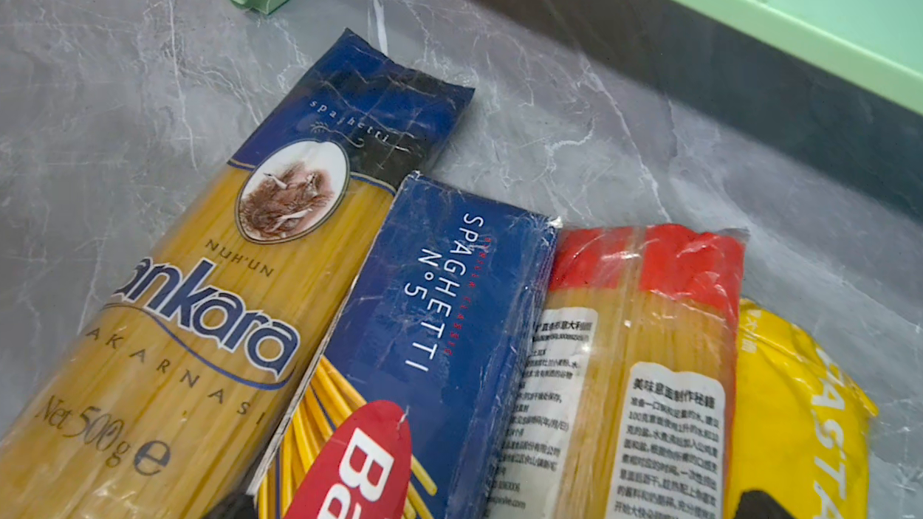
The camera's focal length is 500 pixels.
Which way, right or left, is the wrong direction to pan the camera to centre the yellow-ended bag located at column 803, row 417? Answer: left
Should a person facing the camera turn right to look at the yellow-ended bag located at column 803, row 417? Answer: no
